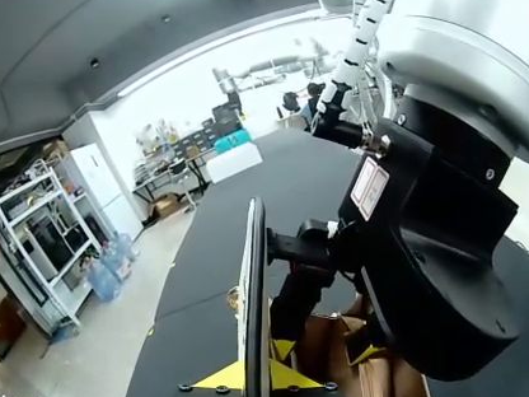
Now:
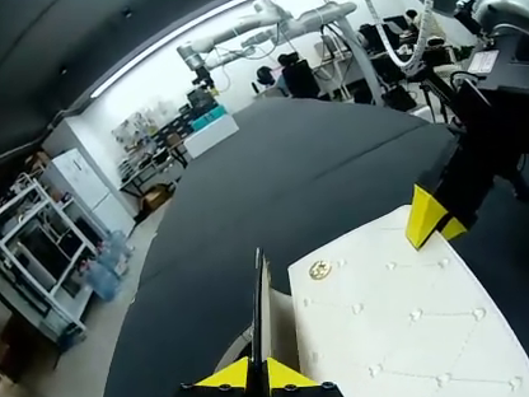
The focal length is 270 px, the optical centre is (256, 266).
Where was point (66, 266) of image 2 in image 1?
[69, 260]
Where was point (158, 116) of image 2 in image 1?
[180, 125]
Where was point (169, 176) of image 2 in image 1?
[183, 187]
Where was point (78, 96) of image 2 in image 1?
[105, 91]
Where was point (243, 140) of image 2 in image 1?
[266, 177]
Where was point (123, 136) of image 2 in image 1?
[144, 140]
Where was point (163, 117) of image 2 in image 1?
[185, 128]
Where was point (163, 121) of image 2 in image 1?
[185, 131]
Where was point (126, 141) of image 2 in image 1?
[145, 145]
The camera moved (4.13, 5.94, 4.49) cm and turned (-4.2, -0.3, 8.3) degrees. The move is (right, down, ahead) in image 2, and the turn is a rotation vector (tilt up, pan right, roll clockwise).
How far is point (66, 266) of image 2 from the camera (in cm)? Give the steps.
In image 1: (69, 260)
Lens distortion: too large to triangulate
Depth by eye ≈ 300.2 cm
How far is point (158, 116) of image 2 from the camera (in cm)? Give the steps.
In image 1: (180, 125)
Lens distortion: too large to triangulate
Depth by eye ≈ 472.2 cm
